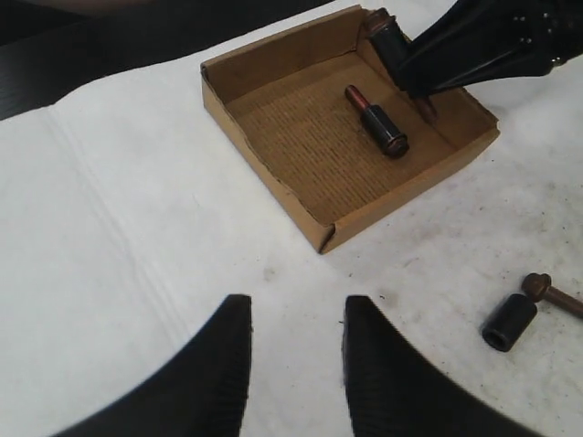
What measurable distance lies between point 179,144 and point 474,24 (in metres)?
0.201

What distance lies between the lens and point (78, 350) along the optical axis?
0.246 metres

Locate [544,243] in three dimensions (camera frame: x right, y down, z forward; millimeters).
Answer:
(177, 17, 320)

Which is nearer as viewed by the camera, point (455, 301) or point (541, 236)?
point (455, 301)

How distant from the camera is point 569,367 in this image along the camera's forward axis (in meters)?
0.278

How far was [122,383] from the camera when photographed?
24.1 cm

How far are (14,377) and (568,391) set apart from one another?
0.306 m

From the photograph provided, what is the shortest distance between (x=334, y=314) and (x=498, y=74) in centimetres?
16.4

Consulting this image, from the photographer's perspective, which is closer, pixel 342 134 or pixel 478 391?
pixel 478 391

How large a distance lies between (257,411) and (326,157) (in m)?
0.176

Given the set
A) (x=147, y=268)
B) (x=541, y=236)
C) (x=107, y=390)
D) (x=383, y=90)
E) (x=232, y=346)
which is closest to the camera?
(x=232, y=346)

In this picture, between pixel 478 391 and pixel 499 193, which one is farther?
pixel 499 193

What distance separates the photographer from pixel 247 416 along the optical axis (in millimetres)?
241

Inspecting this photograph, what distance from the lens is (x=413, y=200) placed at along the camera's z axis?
1.060 feet

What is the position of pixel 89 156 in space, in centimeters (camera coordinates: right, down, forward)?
(-13.6, -4.2, 30.5)

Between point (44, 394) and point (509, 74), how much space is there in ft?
0.962

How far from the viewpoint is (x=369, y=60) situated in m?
0.385

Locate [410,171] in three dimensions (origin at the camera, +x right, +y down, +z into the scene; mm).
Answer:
(89, -35, 335)

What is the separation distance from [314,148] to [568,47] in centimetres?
16.6

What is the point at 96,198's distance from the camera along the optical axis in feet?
0.952

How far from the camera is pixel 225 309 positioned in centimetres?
10.6

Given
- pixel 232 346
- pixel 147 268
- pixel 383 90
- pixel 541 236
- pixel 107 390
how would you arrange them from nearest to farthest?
pixel 232 346, pixel 107 390, pixel 147 268, pixel 541 236, pixel 383 90

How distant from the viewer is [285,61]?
35.2 centimetres
